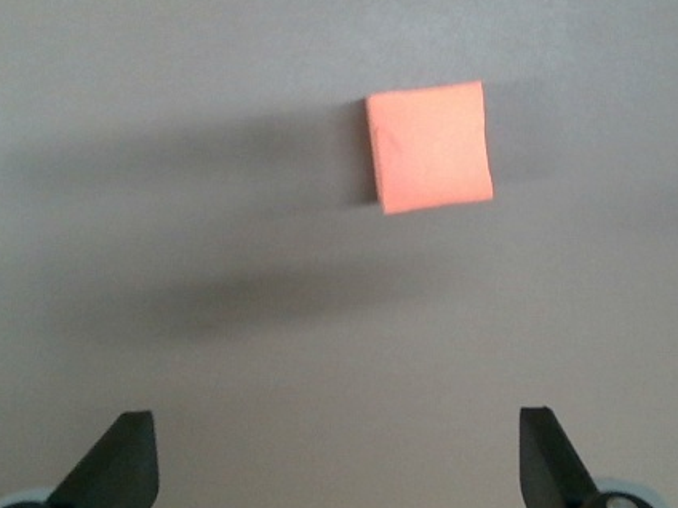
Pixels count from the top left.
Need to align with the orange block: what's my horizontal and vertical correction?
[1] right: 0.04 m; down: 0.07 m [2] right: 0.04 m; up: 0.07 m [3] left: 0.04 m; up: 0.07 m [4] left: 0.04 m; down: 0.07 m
2
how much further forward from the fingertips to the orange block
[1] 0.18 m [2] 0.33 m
1
